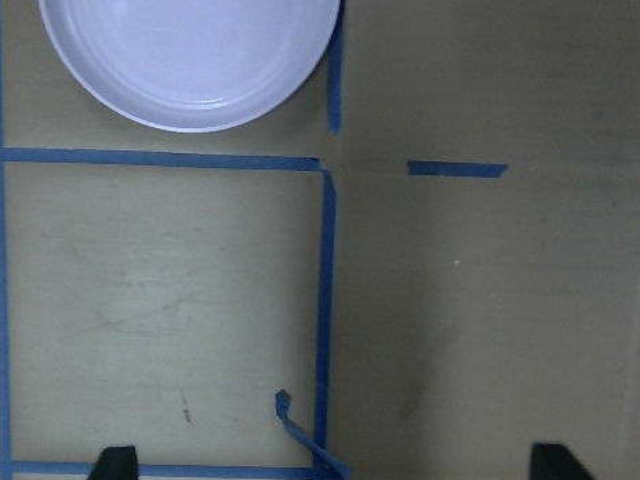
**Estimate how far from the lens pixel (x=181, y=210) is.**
462 mm

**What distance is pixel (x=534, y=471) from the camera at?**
148 mm

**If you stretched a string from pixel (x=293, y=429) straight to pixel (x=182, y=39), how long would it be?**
300 mm

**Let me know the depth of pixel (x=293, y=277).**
477 mm

